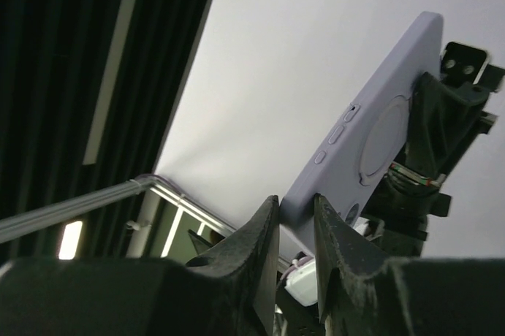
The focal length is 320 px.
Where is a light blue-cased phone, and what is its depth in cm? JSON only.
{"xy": [348, 163], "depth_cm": 16.6}
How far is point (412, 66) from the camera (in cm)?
17.4
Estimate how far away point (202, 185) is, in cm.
90.4
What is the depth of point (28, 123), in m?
1.697
